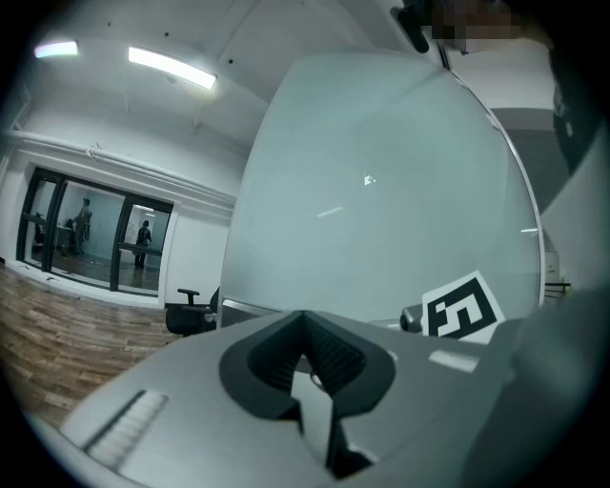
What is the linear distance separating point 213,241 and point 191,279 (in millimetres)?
734

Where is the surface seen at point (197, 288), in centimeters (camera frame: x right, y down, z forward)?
(-171.7, 76.3, 195.1)

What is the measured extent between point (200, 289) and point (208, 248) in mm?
691

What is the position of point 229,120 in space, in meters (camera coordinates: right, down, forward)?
(-1.297, -2.094, 1.884)

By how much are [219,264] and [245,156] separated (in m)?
2.172

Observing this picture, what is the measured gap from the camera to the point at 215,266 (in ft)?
7.254

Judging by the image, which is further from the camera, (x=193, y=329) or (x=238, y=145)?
(x=238, y=145)

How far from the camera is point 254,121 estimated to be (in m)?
1.971

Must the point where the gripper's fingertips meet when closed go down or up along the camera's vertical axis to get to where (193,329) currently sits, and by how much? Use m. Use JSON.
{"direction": "down", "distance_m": 0.648}

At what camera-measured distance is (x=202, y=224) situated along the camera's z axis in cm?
210.7

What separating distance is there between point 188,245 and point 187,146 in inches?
65.08

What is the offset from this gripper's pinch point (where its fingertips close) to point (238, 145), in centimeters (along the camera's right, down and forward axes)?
(-133.4, -200.1, 234.2)

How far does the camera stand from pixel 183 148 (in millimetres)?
1678

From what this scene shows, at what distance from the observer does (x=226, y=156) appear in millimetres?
2268

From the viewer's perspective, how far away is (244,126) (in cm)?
205.1

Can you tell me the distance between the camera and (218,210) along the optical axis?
2.318 metres

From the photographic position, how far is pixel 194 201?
200.9 cm

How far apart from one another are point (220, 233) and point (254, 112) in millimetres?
2123

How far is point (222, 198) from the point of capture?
86.29 inches

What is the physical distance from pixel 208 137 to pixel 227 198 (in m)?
1.253

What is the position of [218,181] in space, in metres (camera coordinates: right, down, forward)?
(-1.479, -1.035, 2.174)
